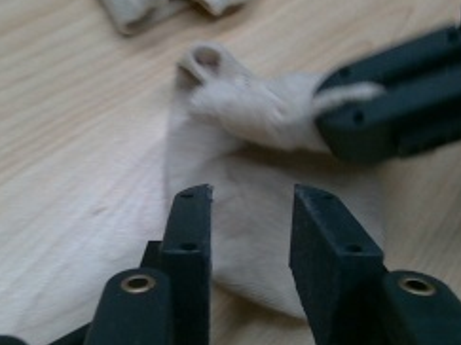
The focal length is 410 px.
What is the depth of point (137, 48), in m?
0.185
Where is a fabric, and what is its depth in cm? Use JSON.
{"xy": [217, 154], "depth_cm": 14.9}
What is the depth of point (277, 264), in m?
0.120
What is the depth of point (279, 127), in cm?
12.1
